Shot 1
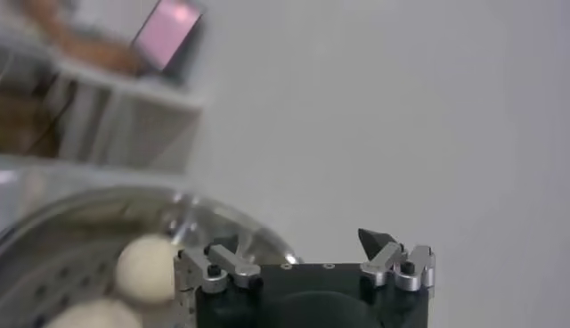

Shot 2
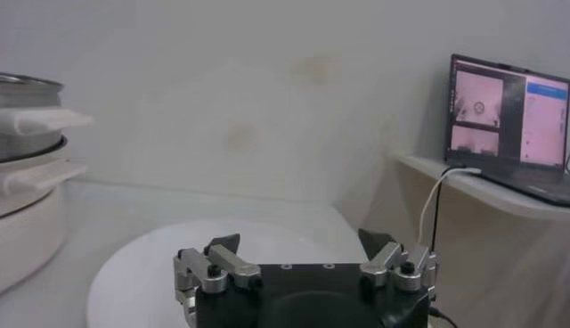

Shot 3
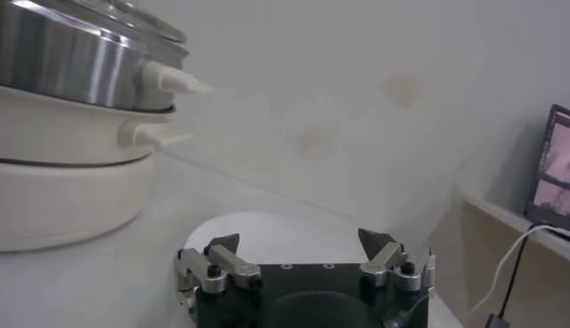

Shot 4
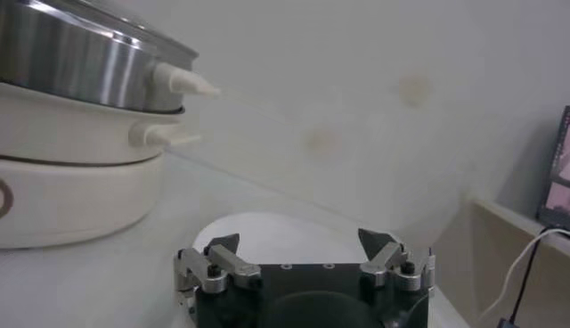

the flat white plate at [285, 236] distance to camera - 45.6 centimeters
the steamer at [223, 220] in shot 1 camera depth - 39.4 centimeters
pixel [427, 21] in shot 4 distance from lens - 60.8 centimeters
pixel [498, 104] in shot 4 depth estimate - 64.9 centimeters
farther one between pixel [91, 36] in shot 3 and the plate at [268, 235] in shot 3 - the plate at [268, 235] in shot 3
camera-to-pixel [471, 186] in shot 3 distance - 70.4 centimeters
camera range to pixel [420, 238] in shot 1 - 45.2 centimeters
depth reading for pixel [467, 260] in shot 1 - 40.5 centimeters
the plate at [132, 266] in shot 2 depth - 36.7 centimeters
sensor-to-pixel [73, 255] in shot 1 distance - 30.5 centimeters
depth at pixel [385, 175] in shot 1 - 50.4 centimeters
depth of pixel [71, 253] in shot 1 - 30.4 centimeters
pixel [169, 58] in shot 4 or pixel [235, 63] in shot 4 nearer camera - pixel [169, 58] in shot 4
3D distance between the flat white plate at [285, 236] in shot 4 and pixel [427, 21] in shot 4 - 52.6 centimeters
